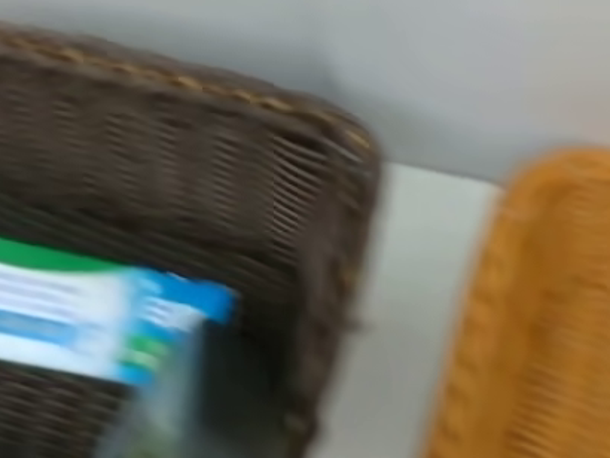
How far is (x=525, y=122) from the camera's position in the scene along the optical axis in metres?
0.355

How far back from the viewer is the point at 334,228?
31.8 centimetres

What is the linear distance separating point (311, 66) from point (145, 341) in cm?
13.0

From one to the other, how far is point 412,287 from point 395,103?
8.5cm

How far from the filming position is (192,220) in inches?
15.69

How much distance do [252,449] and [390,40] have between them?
16.4 centimetres

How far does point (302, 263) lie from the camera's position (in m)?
0.376

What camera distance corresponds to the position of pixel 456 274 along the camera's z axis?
0.403 m

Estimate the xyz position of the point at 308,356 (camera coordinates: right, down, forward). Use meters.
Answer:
(0.001, 0.042, 0.298)

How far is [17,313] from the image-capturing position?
12.42 inches

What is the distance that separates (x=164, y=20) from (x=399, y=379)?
18.1 centimetres

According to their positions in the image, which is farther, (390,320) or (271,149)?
(390,320)

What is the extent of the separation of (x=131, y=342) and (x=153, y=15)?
5.55 inches

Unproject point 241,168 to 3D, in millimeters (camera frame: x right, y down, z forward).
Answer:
(-25, -24, 357)

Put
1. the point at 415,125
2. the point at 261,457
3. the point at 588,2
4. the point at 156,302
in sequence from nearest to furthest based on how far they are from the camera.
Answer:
the point at 261,457 < the point at 588,2 < the point at 156,302 < the point at 415,125

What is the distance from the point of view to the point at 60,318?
1.042 feet

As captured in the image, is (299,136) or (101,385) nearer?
(299,136)

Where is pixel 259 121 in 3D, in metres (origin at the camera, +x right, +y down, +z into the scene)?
(-0.016, -0.039, 0.330)

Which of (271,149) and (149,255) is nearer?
(271,149)

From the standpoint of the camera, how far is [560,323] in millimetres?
371

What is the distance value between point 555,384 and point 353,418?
0.088 metres

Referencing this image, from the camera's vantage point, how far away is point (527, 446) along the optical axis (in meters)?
0.354

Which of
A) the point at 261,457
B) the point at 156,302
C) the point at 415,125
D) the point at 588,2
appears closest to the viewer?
the point at 261,457
